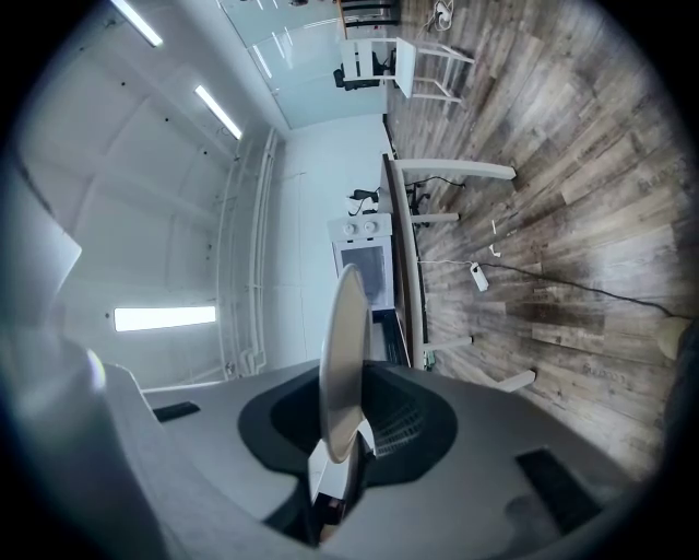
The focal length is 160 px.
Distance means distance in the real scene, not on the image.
- dist the spot at (283, 143) to the spot at (261, 151): 0.6 m
- the spot at (283, 349) z-depth: 2.8 m
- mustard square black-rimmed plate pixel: Mustard square black-rimmed plate not found
- plate pixel: (344, 351)
